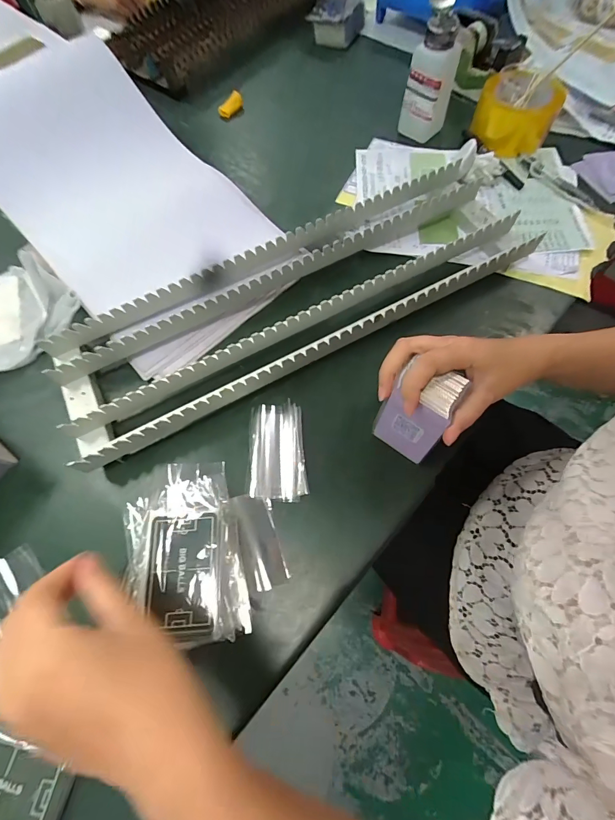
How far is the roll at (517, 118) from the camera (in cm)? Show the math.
Edge pixels: (535, 72), (492, 152)
Physical size ≈ 13.4 cm
Apparent size = √((535 − 492)² + (152 − 72)²) = 91 px
Focal length ≈ 360 px
Distance from the camera = focal length × physical size ÷ apparent size = 360 × 13.4 ÷ 91 = 53.0 cm
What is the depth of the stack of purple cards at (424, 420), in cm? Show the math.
Edge pixels: (458, 372), (406, 459)
Physical size ≈ 9.5 cm
Apparent size = √((458 − 406)² + (459 − 372)²) = 101 px
Distance from the camera = focal length × physical size ÷ apparent size = 360 × 9.5 ÷ 101 = 33.9 cm
